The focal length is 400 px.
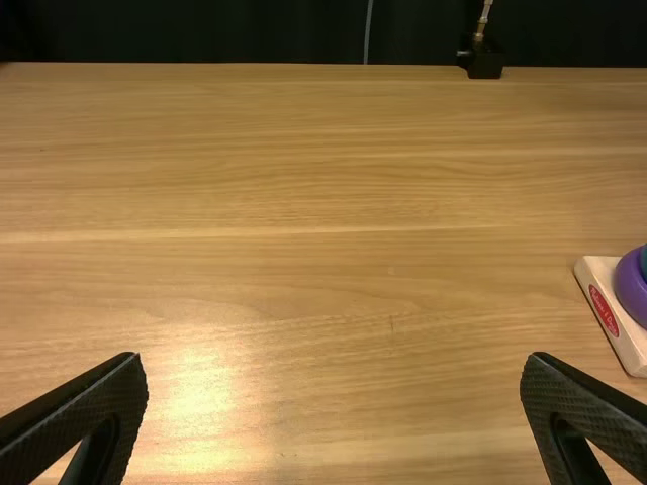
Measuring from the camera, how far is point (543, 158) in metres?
0.400

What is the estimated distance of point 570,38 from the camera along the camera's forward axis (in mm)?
577

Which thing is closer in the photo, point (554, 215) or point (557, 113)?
point (554, 215)

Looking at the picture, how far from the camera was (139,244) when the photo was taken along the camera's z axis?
29.2cm

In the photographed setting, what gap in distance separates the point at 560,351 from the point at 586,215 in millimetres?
154

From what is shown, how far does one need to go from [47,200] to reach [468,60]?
20.91 inches

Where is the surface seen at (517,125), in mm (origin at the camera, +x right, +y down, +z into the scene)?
(218, -132, 450)

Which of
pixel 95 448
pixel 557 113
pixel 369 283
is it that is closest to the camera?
pixel 95 448

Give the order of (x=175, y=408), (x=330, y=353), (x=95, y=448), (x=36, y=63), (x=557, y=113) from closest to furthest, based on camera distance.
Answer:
(x=95, y=448), (x=175, y=408), (x=330, y=353), (x=557, y=113), (x=36, y=63)

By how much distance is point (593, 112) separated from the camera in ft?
1.582

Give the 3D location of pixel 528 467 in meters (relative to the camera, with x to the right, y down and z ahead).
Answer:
(0.098, 0.111, 0.191)

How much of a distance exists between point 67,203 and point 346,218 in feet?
0.752

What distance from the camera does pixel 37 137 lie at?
0.394 metres

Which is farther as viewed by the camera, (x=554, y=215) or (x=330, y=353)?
(x=554, y=215)

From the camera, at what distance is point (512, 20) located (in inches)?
21.99

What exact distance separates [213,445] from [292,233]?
15.7 centimetres

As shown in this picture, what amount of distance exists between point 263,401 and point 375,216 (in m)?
0.172

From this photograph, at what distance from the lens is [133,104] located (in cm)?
45.4

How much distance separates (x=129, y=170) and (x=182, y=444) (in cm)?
25.8

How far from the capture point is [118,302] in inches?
9.93

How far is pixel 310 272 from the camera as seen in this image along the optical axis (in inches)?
10.94

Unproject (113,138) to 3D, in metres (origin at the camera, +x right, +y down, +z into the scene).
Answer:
(-0.215, -0.103, 0.397)

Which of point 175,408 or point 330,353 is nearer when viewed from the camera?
point 175,408
